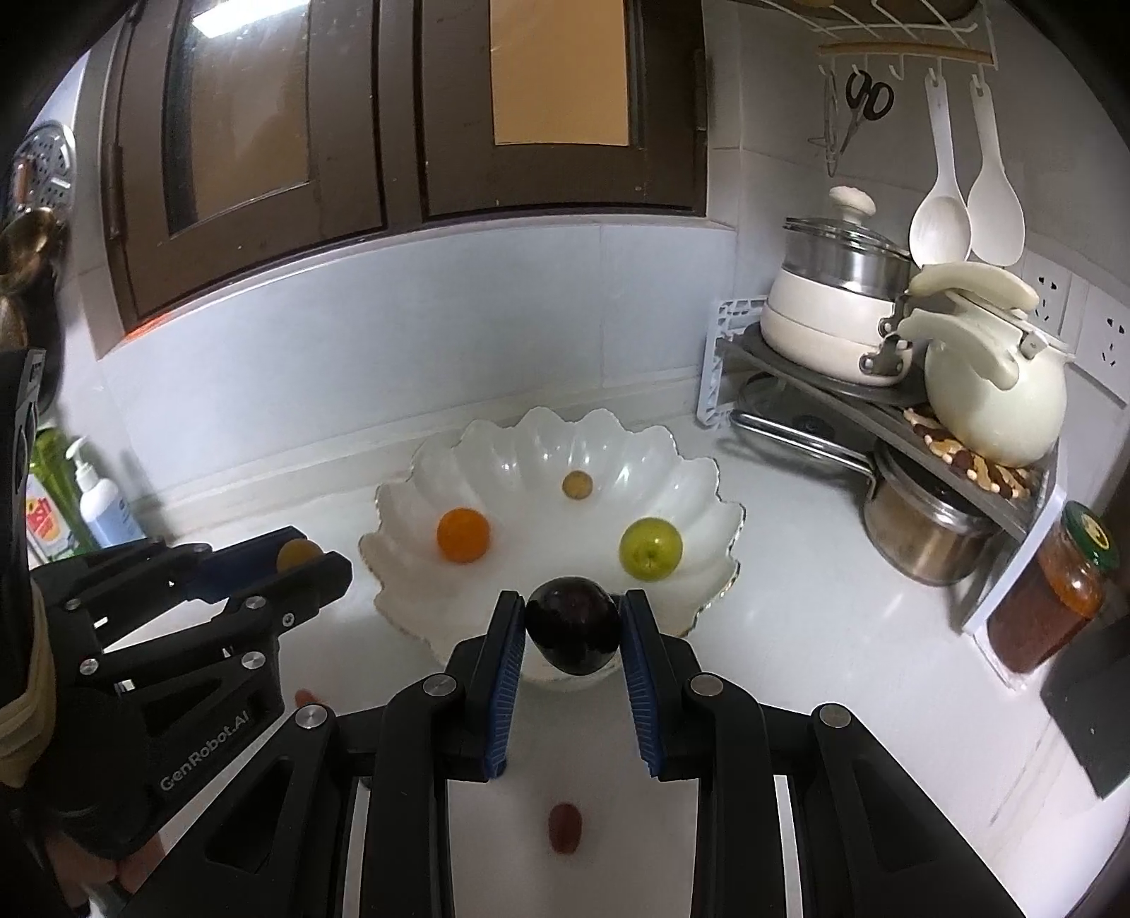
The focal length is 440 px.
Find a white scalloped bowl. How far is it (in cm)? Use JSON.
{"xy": [508, 473], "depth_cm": 41.1}
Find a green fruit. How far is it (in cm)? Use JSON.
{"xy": [649, 543], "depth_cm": 31.1}
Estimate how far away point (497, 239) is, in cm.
37.0
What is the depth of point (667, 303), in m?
0.47
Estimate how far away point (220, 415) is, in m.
0.35
